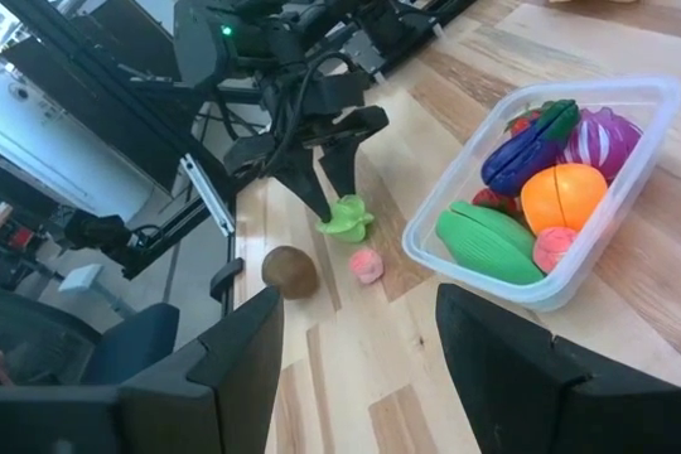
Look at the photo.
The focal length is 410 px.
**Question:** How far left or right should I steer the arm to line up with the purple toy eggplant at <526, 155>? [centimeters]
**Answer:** 12.6 right

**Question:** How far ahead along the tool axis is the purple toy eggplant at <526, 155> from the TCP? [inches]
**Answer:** 7.0

